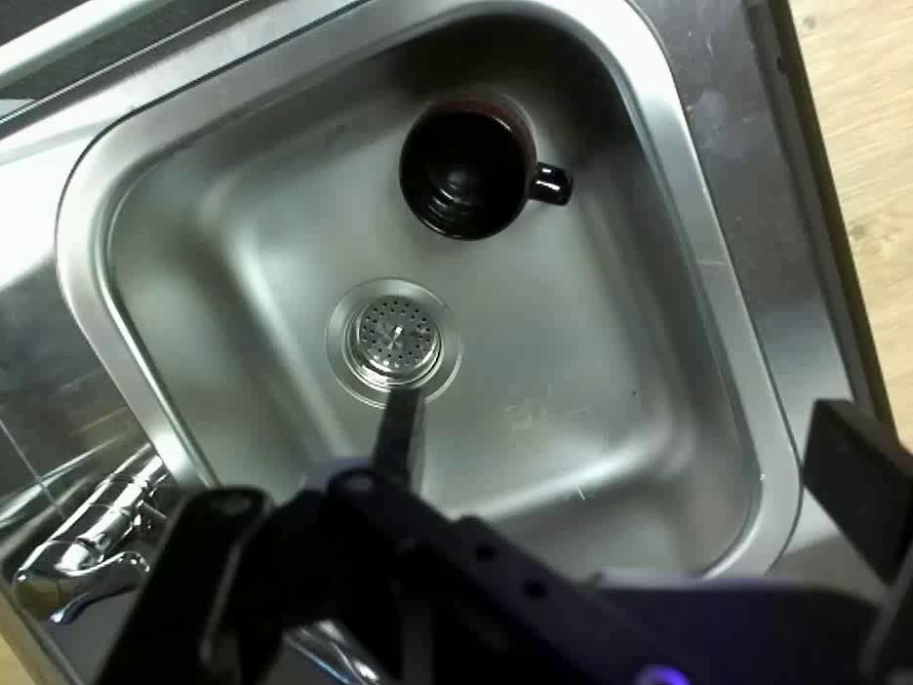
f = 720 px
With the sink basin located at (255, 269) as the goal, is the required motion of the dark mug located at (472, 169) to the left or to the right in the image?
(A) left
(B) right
(A)
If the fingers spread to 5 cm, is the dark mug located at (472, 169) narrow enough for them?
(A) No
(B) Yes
(A)
